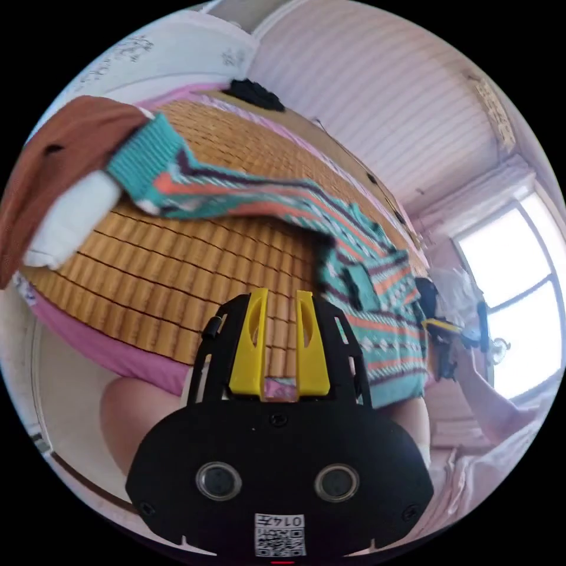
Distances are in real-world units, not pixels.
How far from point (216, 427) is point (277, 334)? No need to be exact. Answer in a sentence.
In the real scene, point (277, 334) and point (216, 427) are separated by 18 centimetres, point to point.
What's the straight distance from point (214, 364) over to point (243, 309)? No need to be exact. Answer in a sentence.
The direct distance between point (214, 364) and point (243, 309) works out to 4 centimetres.
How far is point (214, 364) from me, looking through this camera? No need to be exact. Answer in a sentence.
The range from the camera to point (214, 364) is 7 centimetres.
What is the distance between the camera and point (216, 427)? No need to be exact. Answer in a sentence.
The z-distance from the camera to point (216, 427) is 4 centimetres.
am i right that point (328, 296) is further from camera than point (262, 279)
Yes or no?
Yes.
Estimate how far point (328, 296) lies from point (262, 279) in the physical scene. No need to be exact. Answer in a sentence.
The actual distance between point (262, 279) and point (328, 296) is close to 11 centimetres.
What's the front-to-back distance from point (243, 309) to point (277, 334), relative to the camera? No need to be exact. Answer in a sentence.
Point (277, 334) sits deeper in the scene than point (243, 309), by 13 centimetres.
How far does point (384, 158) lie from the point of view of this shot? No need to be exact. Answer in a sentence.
The distance between the camera and point (384, 158) comes out to 118 centimetres.
